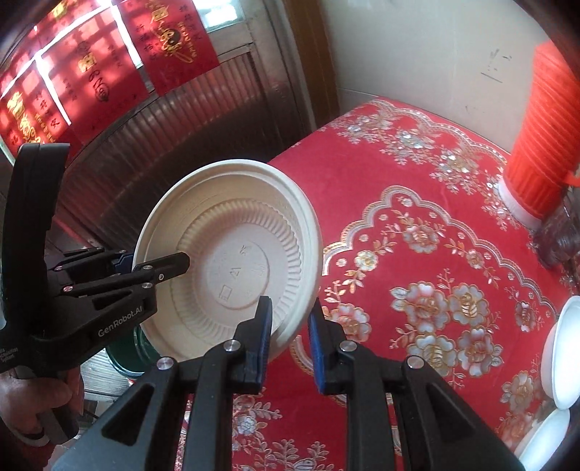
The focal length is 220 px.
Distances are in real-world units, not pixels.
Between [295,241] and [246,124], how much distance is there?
1.714 feet

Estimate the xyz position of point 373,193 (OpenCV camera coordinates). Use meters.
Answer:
(0.126, -0.076, 0.305)

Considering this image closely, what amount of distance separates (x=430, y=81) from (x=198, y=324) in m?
0.627

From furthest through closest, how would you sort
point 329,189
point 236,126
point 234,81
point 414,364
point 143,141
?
1. point 236,126
2. point 234,81
3. point 143,141
4. point 329,189
5. point 414,364

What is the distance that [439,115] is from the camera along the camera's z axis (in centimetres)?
38.7

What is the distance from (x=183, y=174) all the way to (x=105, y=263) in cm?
43.7

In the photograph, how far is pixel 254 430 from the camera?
17.8cm

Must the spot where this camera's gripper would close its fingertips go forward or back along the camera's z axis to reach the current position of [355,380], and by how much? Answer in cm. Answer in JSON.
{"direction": "back", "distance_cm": 6.9}

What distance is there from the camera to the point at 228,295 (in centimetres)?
16.4

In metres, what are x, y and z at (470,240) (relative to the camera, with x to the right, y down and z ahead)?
(0.245, -0.007, 0.226)

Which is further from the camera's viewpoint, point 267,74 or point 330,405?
point 267,74

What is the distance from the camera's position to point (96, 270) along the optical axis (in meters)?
0.131

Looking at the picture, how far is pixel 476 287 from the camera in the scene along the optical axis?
0.195 meters

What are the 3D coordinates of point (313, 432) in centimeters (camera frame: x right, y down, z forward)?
(2.6, 19.2, 16.7)

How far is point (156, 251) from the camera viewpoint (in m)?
0.162

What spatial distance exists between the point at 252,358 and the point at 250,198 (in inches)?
4.63

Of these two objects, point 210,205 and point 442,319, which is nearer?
point 210,205

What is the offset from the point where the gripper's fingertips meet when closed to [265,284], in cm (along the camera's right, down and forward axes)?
(-1.7, -0.8, 2.9)

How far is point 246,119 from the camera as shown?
53.2 centimetres

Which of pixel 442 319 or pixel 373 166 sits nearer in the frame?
pixel 442 319

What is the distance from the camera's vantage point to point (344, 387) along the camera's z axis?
0.220ft

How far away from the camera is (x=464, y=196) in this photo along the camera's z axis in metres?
0.260

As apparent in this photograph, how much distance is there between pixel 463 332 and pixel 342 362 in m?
0.208

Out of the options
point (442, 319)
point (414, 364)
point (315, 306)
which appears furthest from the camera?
point (442, 319)

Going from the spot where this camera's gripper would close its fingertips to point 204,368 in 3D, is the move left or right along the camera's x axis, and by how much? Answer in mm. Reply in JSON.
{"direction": "left", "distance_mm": 30}

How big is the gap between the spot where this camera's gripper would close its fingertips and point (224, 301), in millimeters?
61

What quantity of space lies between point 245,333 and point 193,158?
0.538 metres
